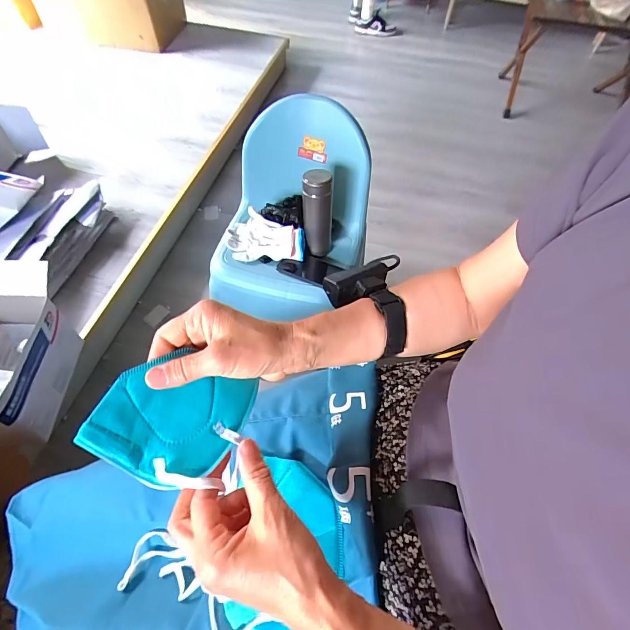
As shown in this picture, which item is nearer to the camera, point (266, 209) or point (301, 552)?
point (301, 552)

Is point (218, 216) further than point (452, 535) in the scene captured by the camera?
Yes

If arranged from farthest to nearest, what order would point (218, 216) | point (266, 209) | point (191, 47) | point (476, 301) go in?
point (191, 47), point (218, 216), point (266, 209), point (476, 301)

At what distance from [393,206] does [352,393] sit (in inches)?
43.38

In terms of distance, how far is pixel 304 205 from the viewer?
2.627 feet

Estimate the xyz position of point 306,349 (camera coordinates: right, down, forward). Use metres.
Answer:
(-0.008, 0.030, 0.333)

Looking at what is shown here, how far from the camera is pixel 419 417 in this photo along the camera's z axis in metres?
0.38

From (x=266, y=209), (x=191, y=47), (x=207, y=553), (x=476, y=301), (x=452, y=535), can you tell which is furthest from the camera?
(x=191, y=47)

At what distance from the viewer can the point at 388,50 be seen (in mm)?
2094

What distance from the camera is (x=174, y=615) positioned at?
0.37 meters

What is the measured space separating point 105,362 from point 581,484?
107.7 cm

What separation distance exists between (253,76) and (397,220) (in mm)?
980

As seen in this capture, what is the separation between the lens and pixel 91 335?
0.97 metres

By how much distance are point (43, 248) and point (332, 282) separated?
2.953ft

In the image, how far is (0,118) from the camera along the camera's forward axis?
109.7cm

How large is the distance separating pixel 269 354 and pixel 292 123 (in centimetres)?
69.2

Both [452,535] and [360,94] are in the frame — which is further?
[360,94]

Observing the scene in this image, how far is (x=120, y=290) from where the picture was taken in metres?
1.03

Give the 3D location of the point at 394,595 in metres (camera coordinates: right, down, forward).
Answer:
(0.068, 0.240, 0.328)

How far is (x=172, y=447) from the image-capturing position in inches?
11.77

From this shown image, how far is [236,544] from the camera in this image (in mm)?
263

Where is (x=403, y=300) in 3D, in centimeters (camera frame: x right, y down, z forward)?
(8.7, -1.4, 37.5)

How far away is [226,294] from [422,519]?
2.082 ft
